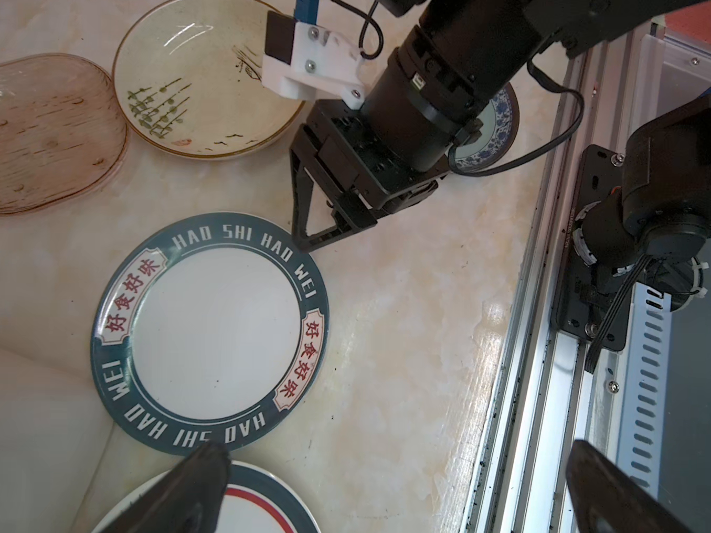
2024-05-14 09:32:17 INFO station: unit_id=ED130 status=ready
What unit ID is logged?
ED130
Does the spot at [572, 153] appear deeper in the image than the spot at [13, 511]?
Yes.
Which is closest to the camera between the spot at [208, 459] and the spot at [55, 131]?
spot at [208, 459]
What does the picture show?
A black robot arm reaches over a pale marbled tabletop holding several plates and dishes, with metal rails along the right side.
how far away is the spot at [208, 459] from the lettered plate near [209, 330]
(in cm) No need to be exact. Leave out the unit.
24
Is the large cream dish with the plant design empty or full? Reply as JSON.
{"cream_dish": "empty"}
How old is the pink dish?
Can't tell from the photo.
